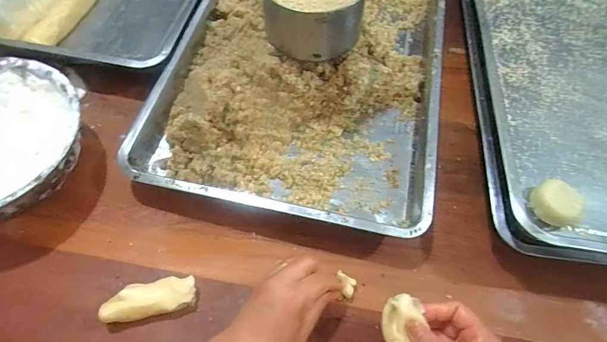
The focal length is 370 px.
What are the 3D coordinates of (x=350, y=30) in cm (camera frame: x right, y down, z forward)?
(6.2, -18.8, 49.1)

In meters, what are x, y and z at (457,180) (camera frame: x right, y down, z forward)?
(0.218, 0.013, 0.523)

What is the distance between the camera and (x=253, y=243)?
461 mm

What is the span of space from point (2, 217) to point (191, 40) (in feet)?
1.134

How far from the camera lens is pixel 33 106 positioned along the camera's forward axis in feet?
1.609

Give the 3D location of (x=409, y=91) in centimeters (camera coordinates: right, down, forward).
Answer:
(16.2, -12.1, 56.4)

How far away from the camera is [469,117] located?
57.4 cm

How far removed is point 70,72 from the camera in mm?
575

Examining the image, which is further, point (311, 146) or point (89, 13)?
point (89, 13)

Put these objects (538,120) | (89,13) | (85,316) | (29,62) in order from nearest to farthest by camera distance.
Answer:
(85,316), (29,62), (538,120), (89,13)

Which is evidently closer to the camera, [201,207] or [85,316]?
[85,316]

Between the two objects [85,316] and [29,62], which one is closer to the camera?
[85,316]

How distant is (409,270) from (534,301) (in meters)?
0.157

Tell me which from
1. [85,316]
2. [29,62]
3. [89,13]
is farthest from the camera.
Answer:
[89,13]

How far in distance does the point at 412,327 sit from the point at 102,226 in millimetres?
384

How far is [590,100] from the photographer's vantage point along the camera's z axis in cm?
55.5

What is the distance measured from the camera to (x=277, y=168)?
0.499 metres

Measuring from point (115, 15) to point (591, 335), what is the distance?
0.839 meters

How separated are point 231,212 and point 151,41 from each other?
34.1 cm

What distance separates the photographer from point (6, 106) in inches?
19.26

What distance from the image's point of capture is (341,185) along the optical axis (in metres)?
0.499

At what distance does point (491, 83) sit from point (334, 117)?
22.2 centimetres

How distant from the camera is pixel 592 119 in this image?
54.1 centimetres
